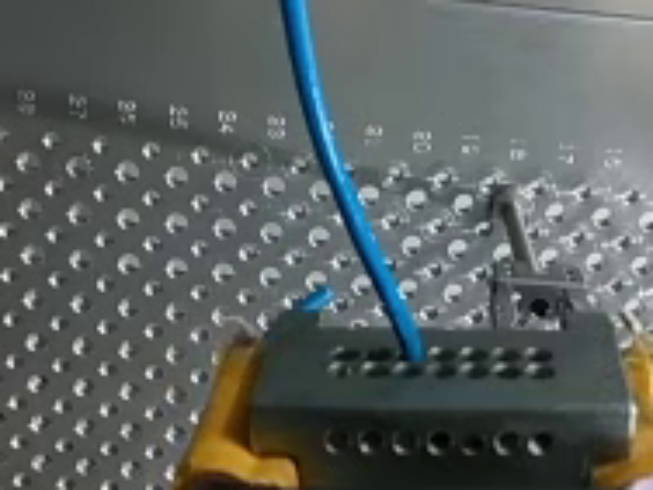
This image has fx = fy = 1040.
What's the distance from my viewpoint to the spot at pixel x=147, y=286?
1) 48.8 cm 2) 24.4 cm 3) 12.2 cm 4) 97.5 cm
1) 48.8 cm
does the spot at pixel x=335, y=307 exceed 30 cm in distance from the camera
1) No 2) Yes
2) Yes
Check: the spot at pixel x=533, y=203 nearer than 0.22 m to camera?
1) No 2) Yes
1) No
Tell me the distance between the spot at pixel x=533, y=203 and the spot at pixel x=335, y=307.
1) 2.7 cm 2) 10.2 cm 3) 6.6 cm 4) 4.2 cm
2) 10.2 cm
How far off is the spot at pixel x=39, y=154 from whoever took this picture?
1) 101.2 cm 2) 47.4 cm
2) 47.4 cm
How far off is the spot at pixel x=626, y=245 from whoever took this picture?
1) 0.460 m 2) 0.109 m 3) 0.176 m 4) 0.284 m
1) 0.460 m
